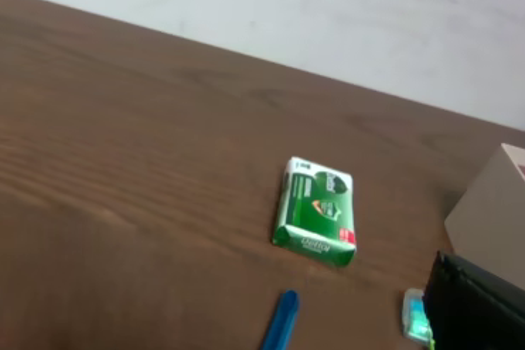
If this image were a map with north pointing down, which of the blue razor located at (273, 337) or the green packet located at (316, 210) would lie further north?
the blue razor
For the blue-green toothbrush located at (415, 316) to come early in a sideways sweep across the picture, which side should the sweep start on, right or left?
right
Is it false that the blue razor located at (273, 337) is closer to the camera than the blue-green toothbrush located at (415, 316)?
yes
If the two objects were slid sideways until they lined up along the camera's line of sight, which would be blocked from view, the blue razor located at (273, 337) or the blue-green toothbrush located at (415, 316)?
the blue razor
